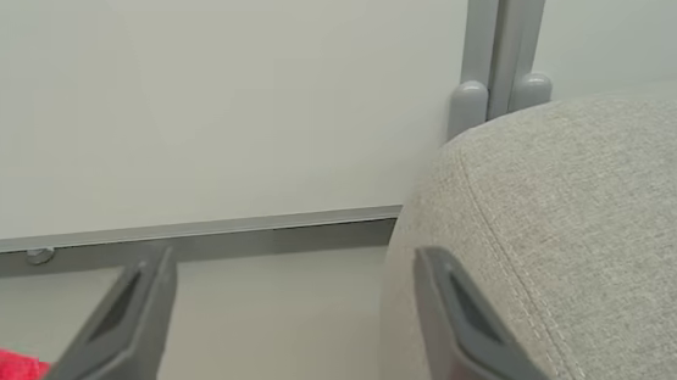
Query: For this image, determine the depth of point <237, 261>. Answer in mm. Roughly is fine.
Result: It's 839 millimetres away.
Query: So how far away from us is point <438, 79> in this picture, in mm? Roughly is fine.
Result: 697 millimetres, roughly.
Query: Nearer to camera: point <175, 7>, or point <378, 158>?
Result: The closer one is point <175, 7>.
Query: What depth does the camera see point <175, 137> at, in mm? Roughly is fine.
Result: About 697 millimetres.
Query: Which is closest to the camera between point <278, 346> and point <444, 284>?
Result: Point <444, 284> is in front.
